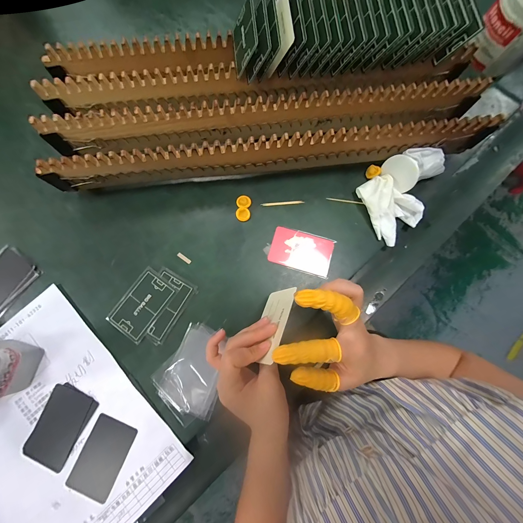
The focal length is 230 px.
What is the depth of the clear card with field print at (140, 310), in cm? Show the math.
Endpoints: (163, 281), (120, 332)
Real span ≈ 9.2 cm
Span in the image = √((163 − 120)² + (332 − 281)²) = 67 px
Distance from the camera = focal length × real span / span in the image = 230 × 9.2 / 67 = 31.6 cm
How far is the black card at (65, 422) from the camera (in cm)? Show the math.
Endpoints: (79, 390), (37, 463)
Real span ≈ 10.6 cm
Span in the image = √((79 − 37)² + (463 − 390)²) = 84 px
Distance from the camera = focal length × real span / span in the image = 230 × 10.6 / 84 = 29.0 cm
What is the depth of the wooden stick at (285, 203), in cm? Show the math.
Endpoints: (260, 205), (304, 202)
Real span ≈ 6.5 cm
Span in the image = √((304 − 260)² + (205 − 202)²) = 44 px
Distance from the camera = focal length × real span / span in the image = 230 × 6.5 / 44 = 34.0 cm
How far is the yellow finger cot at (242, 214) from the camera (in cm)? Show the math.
Endpoints: (235, 214), (250, 214)
Real span ≈ 2.2 cm
Span in the image = 250 − 235 = 15 px
Distance from the camera = focal length × real span / span in the image = 230 × 2.2 / 15 = 33.7 cm
